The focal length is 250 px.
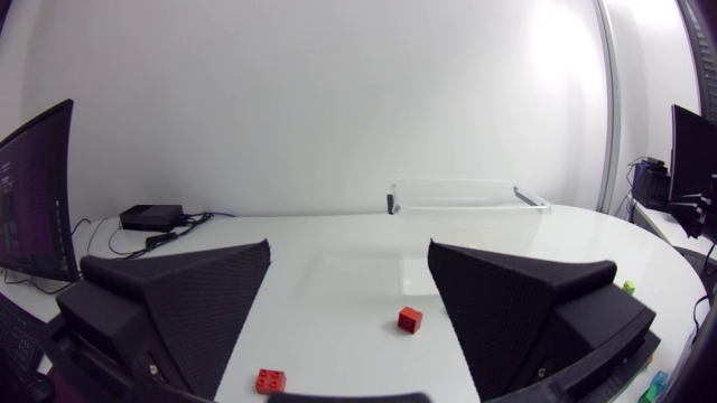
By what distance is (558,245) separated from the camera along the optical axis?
50.2 cm

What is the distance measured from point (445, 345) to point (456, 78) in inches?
30.27

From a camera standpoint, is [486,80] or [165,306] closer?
[165,306]

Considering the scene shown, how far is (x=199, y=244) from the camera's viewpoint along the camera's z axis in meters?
0.595

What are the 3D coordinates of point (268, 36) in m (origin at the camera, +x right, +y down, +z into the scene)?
(-0.250, -0.460, 0.676)

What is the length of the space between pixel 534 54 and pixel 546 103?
210 mm

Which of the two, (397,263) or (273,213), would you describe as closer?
(397,263)

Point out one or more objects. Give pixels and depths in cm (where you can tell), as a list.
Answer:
- red brick (409,320): 32.6 cm
- container (465,202)

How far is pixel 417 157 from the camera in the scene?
0.800m

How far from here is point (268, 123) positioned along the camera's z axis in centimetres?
74.7

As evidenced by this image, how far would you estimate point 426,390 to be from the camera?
22.2 cm

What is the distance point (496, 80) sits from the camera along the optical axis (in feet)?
2.453

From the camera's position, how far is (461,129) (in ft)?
2.580

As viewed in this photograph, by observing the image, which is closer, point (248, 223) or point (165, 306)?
point (165, 306)

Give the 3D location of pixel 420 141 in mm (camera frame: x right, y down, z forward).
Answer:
(234, -133, 789)

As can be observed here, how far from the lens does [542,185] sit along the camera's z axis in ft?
2.820

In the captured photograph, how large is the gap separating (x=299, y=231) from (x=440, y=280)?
634 mm

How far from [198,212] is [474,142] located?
100.8 cm
